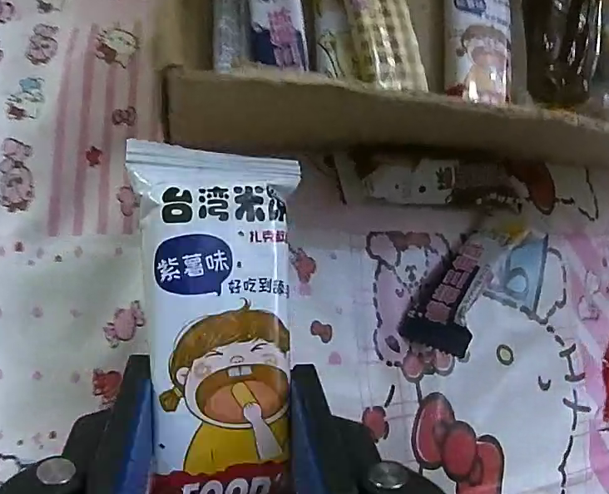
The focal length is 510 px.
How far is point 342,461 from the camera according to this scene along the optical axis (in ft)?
0.285

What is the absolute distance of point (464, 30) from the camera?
22.7 centimetres

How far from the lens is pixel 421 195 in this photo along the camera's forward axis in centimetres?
20.9

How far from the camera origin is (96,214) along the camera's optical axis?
185mm

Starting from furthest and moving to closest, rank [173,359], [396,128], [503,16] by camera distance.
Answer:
1. [503,16]
2. [396,128]
3. [173,359]

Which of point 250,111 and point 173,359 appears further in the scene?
point 250,111

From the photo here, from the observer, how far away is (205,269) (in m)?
0.112

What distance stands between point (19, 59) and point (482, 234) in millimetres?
221

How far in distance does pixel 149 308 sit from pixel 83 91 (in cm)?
13.2

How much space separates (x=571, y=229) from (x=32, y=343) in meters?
0.255

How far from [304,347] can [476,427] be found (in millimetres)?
83

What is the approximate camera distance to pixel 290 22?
0.186 metres

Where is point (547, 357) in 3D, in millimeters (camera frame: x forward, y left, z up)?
(218, -115, -50)

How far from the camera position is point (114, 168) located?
0.192m

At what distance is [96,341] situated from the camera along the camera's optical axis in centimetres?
17.2

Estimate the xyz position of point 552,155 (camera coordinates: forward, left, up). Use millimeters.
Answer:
(218, -117, 42)

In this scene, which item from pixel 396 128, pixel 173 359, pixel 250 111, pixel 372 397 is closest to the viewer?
pixel 173 359

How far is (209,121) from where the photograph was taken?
0.155m

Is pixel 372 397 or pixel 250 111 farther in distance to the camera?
pixel 372 397

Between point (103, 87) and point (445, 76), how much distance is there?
157 mm

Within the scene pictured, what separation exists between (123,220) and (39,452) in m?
0.094

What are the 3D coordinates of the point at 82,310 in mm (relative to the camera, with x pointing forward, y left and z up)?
(174, 80, -24)

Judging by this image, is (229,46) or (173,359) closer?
(173,359)
